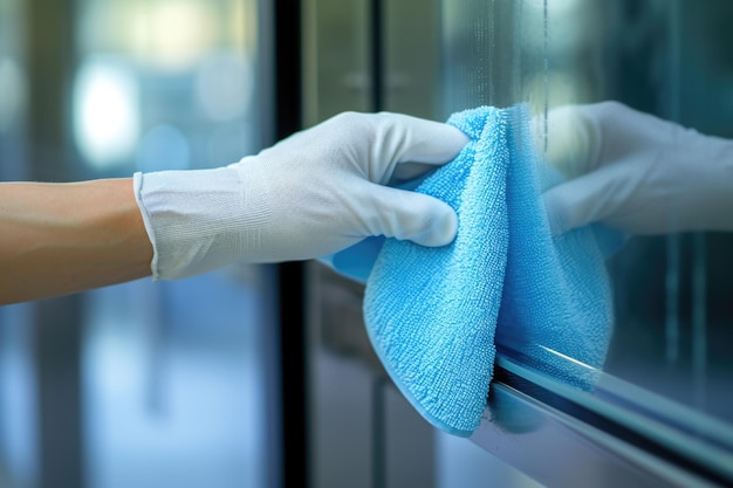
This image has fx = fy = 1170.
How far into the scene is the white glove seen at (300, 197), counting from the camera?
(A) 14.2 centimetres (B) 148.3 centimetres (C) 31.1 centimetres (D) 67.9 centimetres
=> D
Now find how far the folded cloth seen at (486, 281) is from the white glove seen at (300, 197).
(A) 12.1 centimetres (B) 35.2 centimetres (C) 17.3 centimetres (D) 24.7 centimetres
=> A
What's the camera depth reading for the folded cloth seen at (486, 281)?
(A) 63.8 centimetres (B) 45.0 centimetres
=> A
